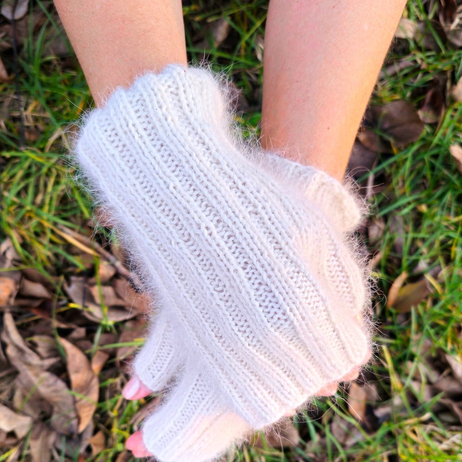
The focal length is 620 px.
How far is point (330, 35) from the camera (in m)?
0.33
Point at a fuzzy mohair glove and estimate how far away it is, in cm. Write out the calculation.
Position in the image: (224, 264)
Edge pixels: (159, 74), (274, 420)
Apparent size = sqrt((274 - 159)^2 + (420 - 74)^2) = 365 px
Physical size ≈ 18.7 cm
Distance = focal length * physical size / apparent size = 620 * 18.7 / 365 = 31.8 cm
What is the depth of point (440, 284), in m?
0.45
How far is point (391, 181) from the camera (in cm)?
44.4
